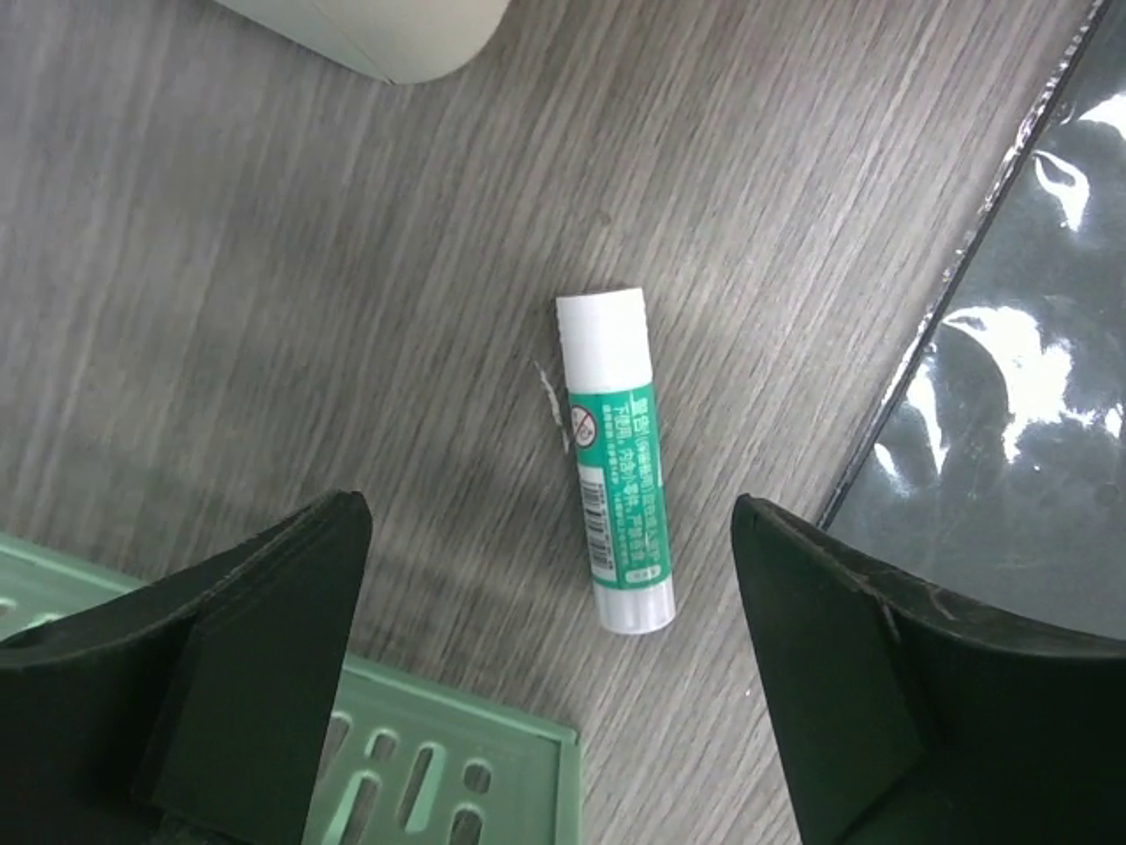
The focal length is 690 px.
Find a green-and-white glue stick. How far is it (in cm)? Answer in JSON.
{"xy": [616, 460], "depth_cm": 15.4}
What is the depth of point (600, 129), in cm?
15.7
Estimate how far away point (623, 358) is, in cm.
15.0
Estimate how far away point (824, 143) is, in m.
0.156
